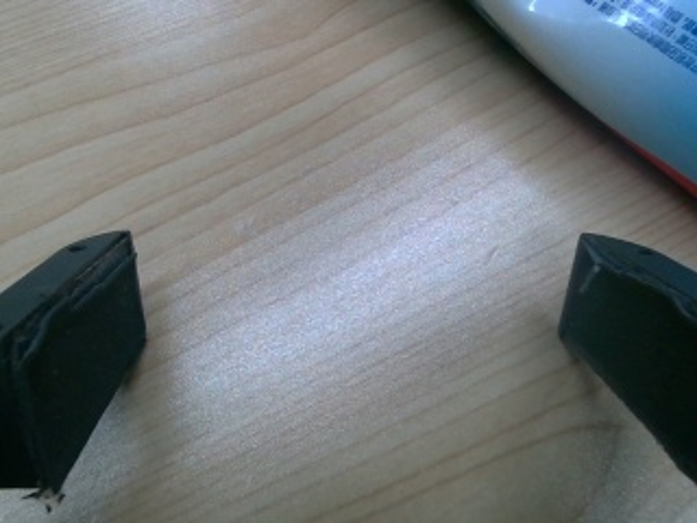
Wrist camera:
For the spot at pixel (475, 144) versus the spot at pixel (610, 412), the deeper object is the spot at pixel (475, 144).
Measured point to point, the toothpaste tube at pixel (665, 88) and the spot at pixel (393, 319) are 0.078 m apart.
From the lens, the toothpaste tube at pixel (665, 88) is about 0.106 m away.
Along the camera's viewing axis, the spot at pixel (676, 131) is 0.108 m out.
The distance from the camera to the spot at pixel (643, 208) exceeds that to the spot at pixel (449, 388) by 0.022 m.
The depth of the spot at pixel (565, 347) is 0.108 m.
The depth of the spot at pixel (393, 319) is 0.107 m.
